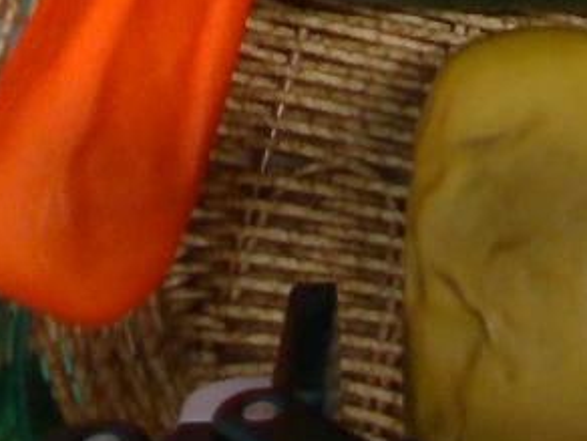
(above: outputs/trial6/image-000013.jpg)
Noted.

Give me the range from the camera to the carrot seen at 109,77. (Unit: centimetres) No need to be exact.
21 cm
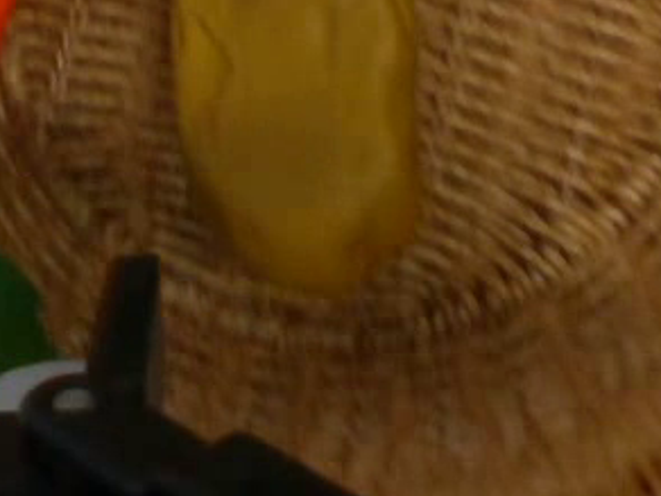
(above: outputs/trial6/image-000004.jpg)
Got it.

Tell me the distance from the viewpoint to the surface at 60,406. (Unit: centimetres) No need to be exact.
14 cm
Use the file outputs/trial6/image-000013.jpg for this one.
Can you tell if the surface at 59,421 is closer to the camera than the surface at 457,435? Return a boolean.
false
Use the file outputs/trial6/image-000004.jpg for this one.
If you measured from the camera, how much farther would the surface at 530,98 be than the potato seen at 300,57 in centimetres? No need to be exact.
4 cm
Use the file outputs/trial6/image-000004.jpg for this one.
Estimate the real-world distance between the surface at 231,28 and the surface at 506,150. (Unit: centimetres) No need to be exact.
7 cm
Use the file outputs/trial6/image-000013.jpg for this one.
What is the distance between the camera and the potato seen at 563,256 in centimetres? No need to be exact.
18 cm
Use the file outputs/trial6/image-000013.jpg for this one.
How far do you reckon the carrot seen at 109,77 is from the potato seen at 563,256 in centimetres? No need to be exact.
8 cm
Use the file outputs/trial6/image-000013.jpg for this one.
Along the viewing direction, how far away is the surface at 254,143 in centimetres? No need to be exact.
25 cm
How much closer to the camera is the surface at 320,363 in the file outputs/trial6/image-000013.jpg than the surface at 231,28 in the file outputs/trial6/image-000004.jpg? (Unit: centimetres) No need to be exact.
11 cm
